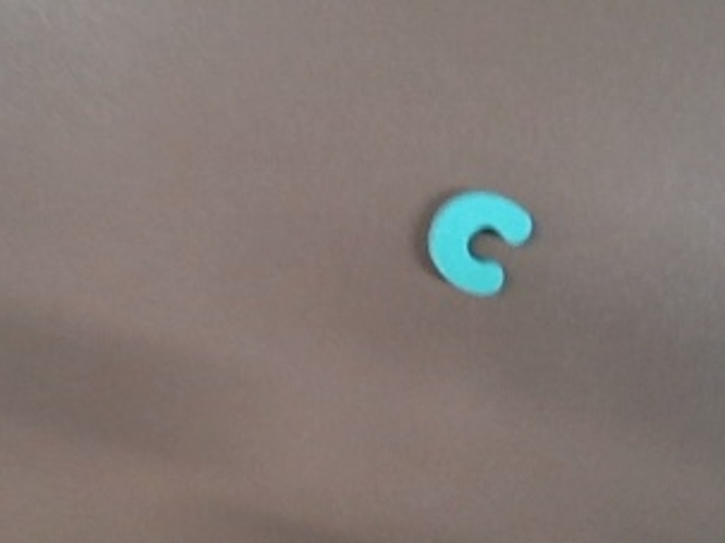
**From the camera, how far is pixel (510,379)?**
It's about 252 mm away.

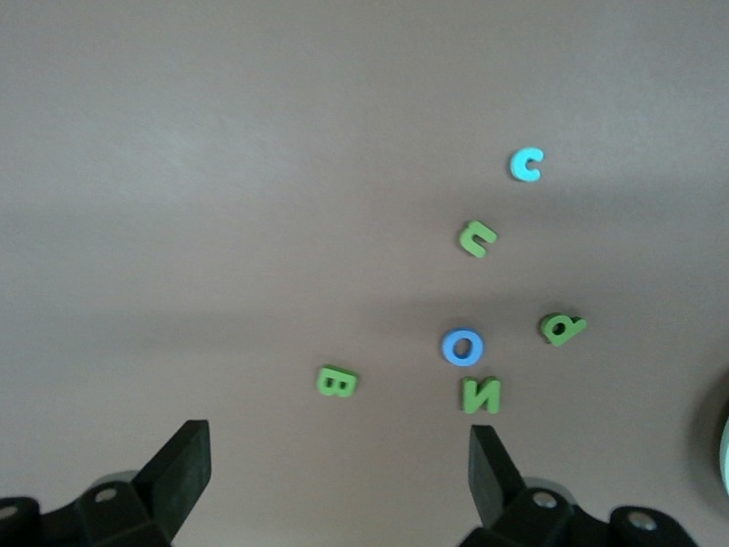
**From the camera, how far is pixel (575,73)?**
It's about 330 mm away.

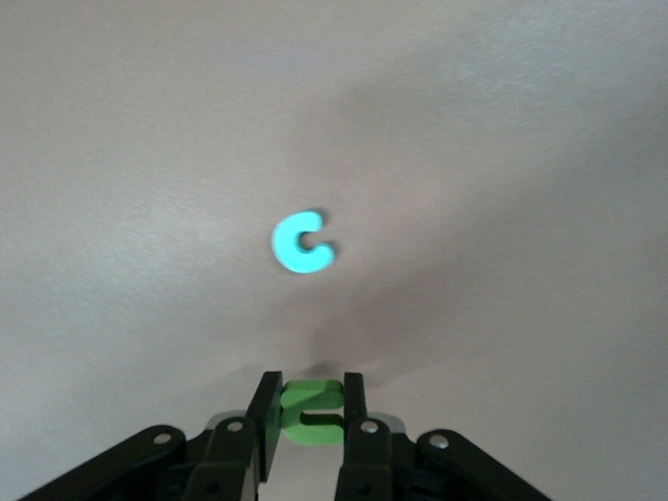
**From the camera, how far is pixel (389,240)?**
It's about 171 mm away.

